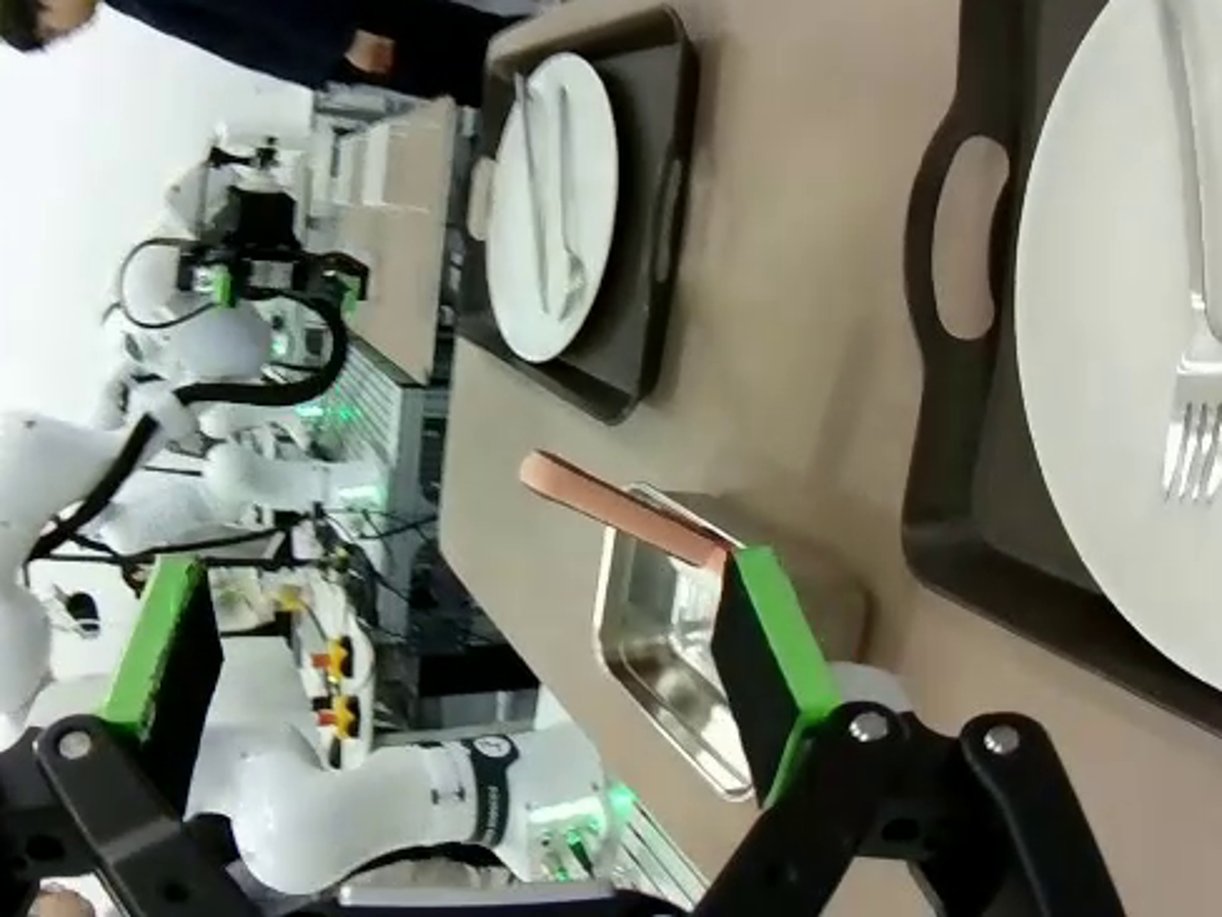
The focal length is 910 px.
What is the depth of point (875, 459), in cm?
40.8
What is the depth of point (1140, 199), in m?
0.262
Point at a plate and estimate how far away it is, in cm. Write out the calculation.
Location: (539, 334)
Edge pixels: (539, 362), (567, 55)
Size in the image = sqrt((567 - 539)**2 + (362 - 55)**2) = 308 px
True size ~ 25.5 cm
Distance from the camera = focal length * true size / size in the image = 910 * 25.5 / 308 = 75.3 cm
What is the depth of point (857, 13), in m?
0.429
